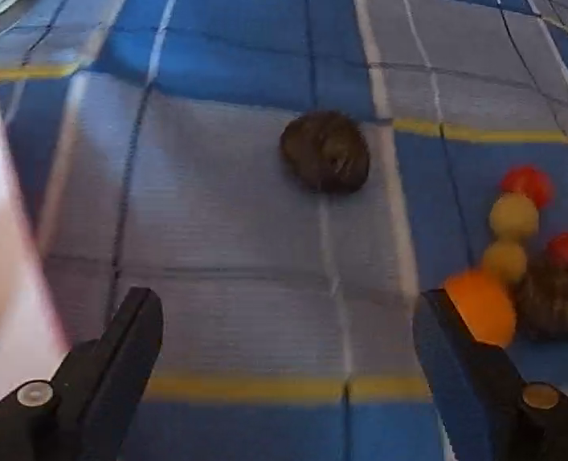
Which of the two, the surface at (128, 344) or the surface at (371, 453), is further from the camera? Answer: The surface at (371, 453).
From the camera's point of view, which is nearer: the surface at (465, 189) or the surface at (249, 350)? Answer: The surface at (249, 350).
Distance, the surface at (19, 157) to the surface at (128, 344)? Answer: 16.9 cm.
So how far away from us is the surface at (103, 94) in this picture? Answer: 23.7 cm.
